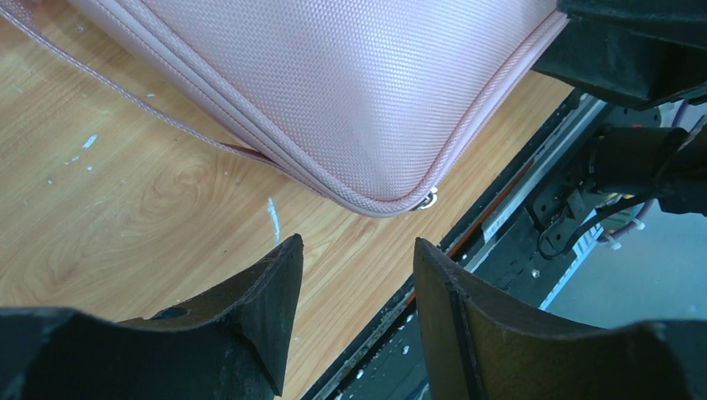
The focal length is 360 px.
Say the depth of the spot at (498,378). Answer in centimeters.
About 6.1 cm from the camera.
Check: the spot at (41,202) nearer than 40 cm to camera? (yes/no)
yes
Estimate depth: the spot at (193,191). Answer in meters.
Roughly 0.208 m from the viewpoint.
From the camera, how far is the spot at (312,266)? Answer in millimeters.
The spot at (312,266) sits about 250 mm away.
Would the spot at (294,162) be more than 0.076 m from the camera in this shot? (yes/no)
yes
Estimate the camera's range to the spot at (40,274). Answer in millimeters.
It's 184 mm away.
